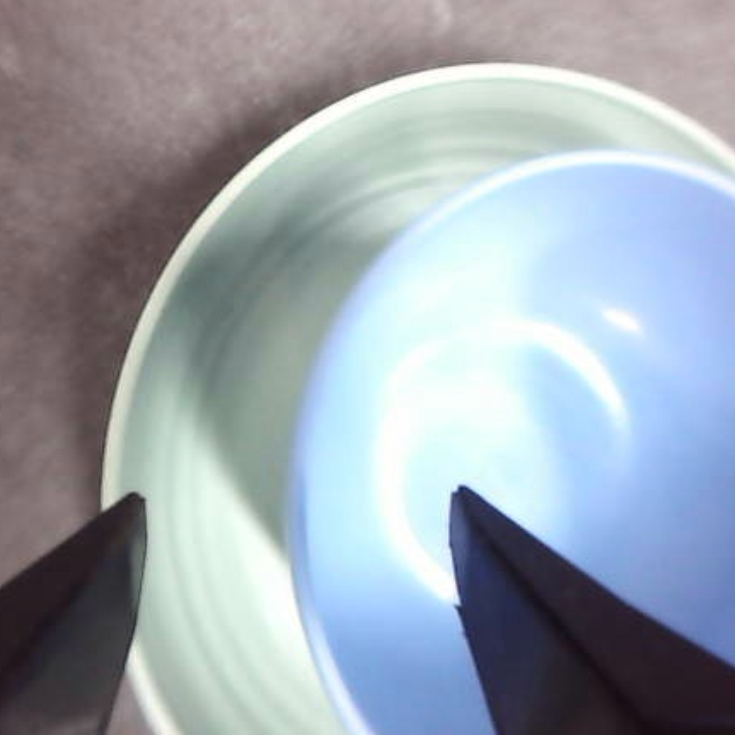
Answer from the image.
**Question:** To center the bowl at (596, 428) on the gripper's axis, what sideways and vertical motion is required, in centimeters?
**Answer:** 7.8 centimeters right and 2.7 centimeters down

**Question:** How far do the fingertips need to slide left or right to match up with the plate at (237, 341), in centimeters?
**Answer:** 1.6 centimeters left

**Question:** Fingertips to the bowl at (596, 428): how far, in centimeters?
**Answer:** approximately 11.5 centimeters

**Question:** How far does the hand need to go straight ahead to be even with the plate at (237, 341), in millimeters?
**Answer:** approximately 70 millimeters

